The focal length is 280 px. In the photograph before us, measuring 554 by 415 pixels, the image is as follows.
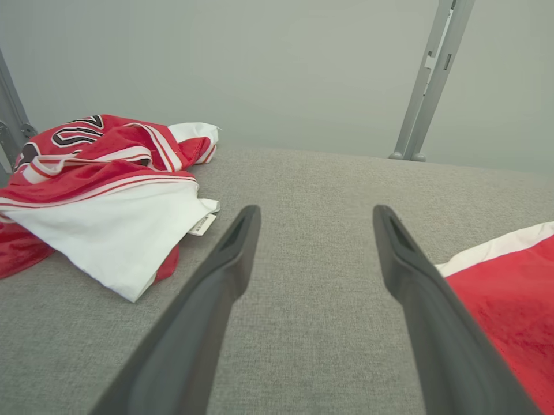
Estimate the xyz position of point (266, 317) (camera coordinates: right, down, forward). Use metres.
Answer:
(-0.007, 0.079, 0.206)

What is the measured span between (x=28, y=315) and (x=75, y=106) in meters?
0.689

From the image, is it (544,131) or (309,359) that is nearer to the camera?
(309,359)

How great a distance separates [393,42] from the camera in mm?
592

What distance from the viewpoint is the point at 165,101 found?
70.6cm

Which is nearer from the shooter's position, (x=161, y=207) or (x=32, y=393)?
(x=32, y=393)

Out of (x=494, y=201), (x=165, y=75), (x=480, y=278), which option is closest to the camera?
(x=480, y=278)

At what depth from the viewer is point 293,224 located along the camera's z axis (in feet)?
0.929

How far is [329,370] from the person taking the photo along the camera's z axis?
0.180m

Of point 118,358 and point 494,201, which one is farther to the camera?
point 494,201

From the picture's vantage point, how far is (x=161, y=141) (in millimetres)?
345

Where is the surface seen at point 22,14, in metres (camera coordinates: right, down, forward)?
(-0.540, -0.409, 0.604)

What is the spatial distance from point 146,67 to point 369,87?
0.523 meters

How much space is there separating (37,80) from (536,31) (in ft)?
3.826

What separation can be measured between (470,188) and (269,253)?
30.3cm

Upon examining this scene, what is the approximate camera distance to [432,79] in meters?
0.636

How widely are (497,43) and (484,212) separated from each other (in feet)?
1.733

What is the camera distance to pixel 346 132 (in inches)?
28.65

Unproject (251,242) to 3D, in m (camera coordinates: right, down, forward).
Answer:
(-0.008, 0.011, 0.092)

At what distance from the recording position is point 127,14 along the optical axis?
59.6cm

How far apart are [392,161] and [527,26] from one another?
0.511 meters

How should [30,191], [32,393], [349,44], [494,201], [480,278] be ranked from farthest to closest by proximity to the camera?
[349,44] → [494,201] → [30,191] → [480,278] → [32,393]

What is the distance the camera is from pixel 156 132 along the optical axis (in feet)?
1.132
